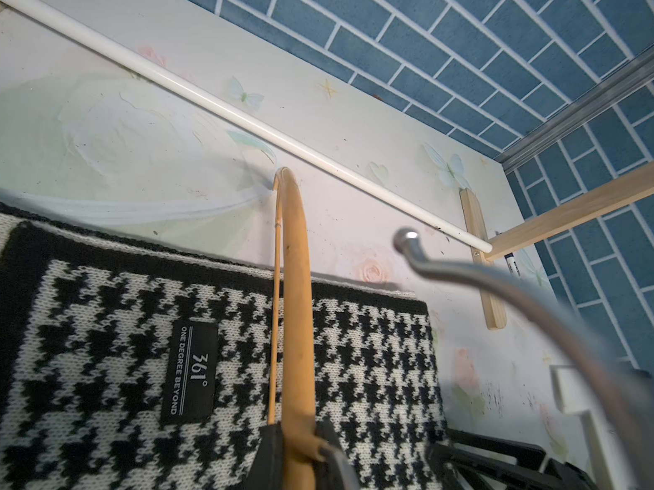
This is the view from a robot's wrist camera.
Q: Determine the physical width of the little dark label. Give it in cm.
A: 2.8 cm.
